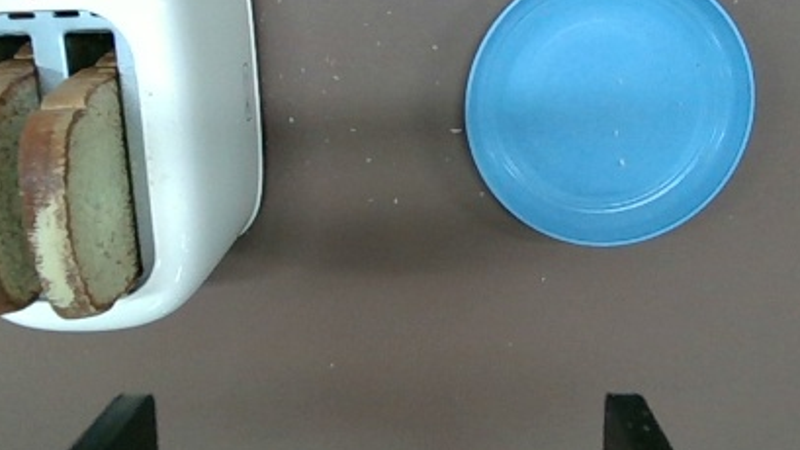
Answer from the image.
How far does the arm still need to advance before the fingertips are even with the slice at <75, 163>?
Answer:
6.5 in
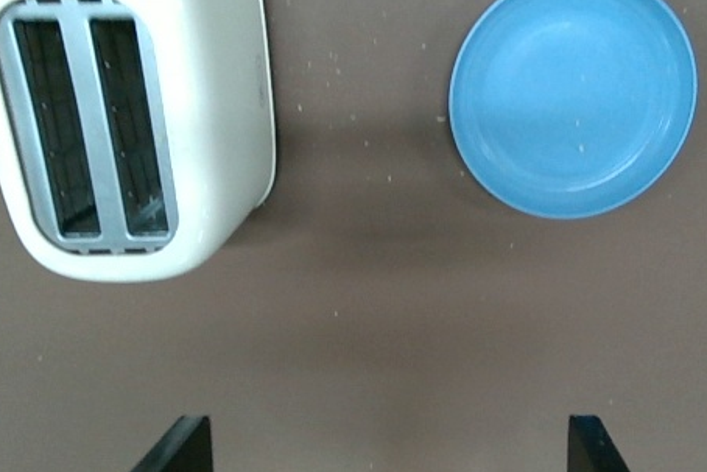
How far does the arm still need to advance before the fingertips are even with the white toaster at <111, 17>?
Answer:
6.9 in
